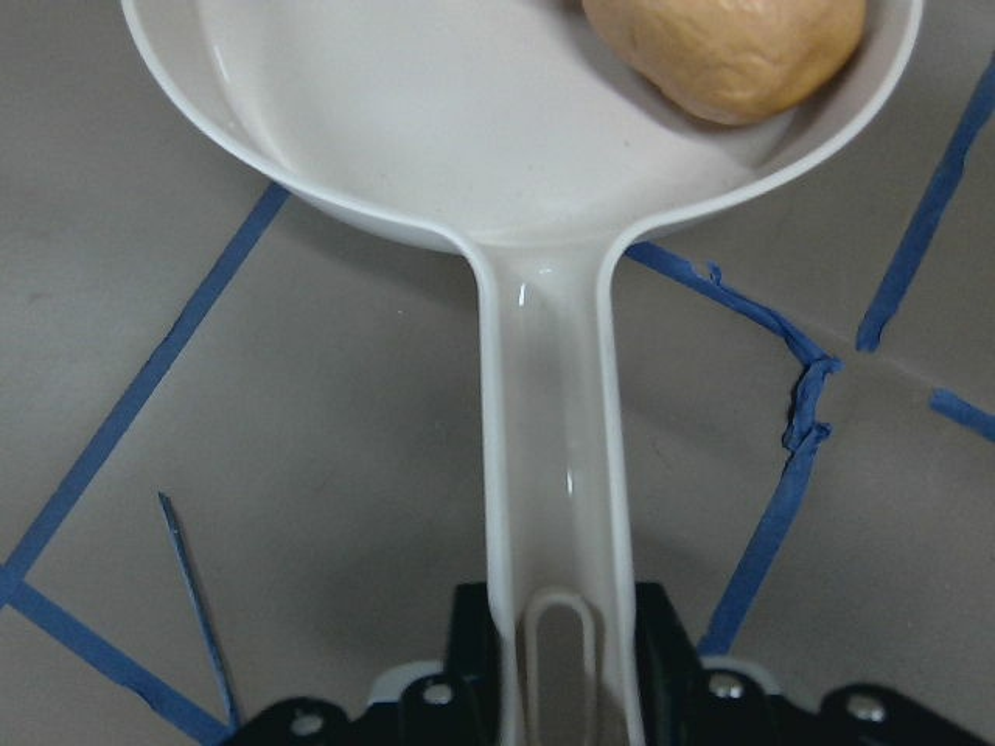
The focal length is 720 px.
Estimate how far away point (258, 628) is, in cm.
26.4
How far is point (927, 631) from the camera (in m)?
0.253
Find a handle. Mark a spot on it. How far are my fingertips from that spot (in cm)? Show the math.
Where the fingertips would meet: pixel (557, 634), depth ≈ 16.0 cm
Handle: pixel (554, 467), depth ≈ 15.7 cm
Forward = object depth − fingertip depth = 15.7 − 16.0 = -0.3 cm
Right of the fingertips ≈ -0.1 cm
Down from the fingertips ≈ -3.8 cm
Straight-line distance = √(forward² + right² + down²) = √((-0.3)² + (-0.1)² + (-3.8)²) = 3.8 cm
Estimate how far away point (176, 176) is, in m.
0.311
